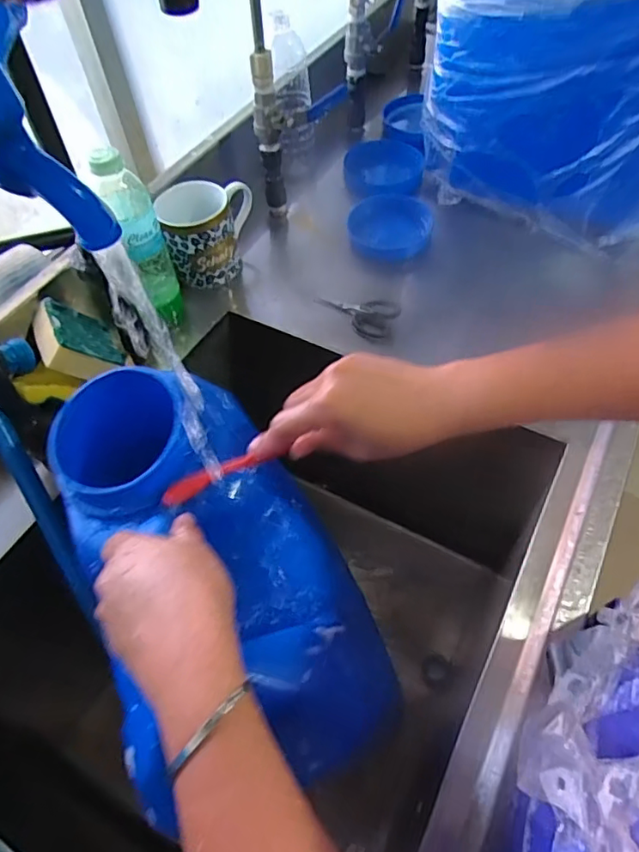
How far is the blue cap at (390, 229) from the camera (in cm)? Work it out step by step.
Opposite edges: (347, 229), (432, 229)
Real size ≈ 11.7 cm
Size in the image = 432 − 347 = 85 px
Focal length ≈ 550 px
Depth = focal length × real size / size in the image = 550 × 11.7 / 85 = 75.7 cm
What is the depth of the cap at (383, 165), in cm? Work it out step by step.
Opposite edges: (343, 168), (423, 168)
Real size ≈ 12.2 cm
Size in the image = 423 − 343 = 80 px
Depth = focal length × real size / size in the image = 550 × 12.2 / 80 = 83.9 cm
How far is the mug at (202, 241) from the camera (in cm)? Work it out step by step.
Opposite edges: (202, 180), (202, 289)
Real size ≈ 13.8 cm
Size in the image = 289 − 180 = 109 px
Depth = focal length × real size / size in the image = 550 × 13.8 / 109 = 69.6 cm
